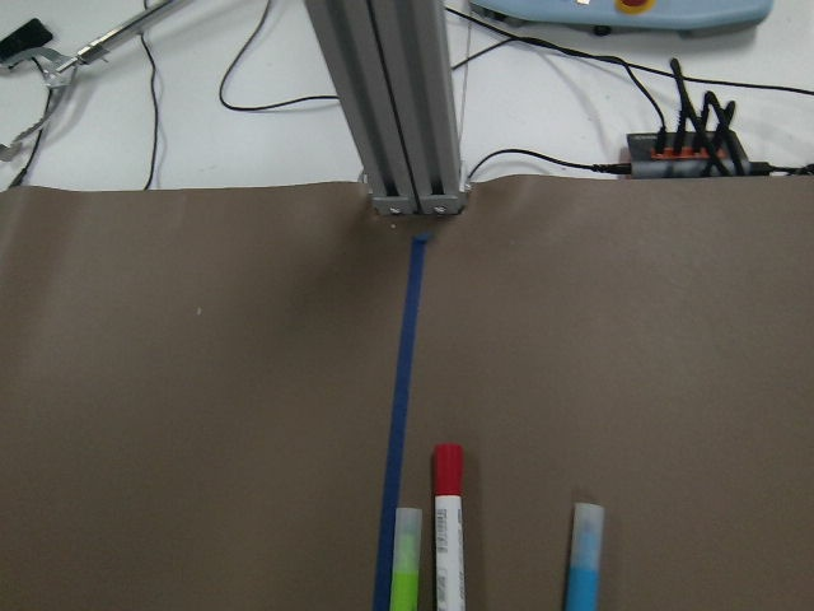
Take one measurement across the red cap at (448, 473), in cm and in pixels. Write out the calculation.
True size ≈ 3.0 cm
Edges: (448, 443), (448, 494)
Apparent size = 494 - 443 = 51 px
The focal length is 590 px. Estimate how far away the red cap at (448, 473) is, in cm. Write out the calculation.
Depth = focal length × true size / apparent size = 590 × 3.0 / 51 = 34.7 cm
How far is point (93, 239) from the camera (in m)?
0.49
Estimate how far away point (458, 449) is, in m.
0.36
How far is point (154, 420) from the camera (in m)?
0.41
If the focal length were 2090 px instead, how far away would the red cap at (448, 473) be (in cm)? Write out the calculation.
Depth = focal length × true size / apparent size = 2090 × 3.0 / 51 = 122.9 cm
